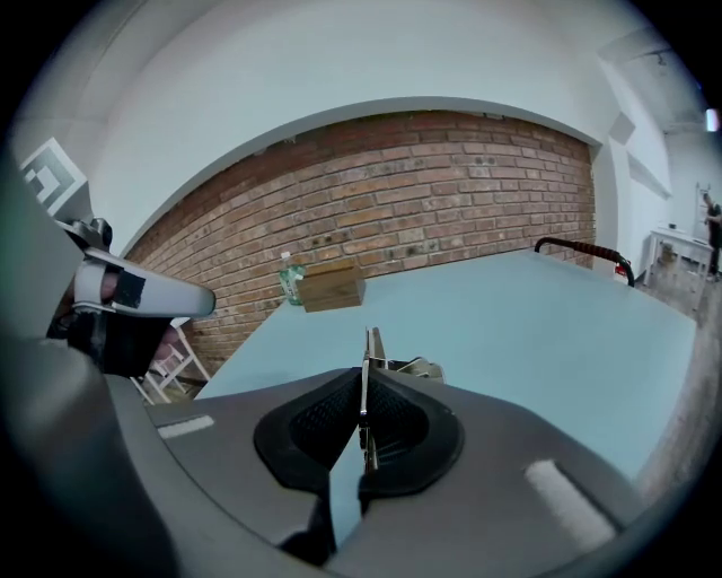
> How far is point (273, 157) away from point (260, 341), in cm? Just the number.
73.6
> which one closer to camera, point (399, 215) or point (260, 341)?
point (260, 341)
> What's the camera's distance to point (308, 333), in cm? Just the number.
42.1
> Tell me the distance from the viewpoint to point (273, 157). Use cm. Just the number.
58.4
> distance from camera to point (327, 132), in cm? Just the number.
55.0
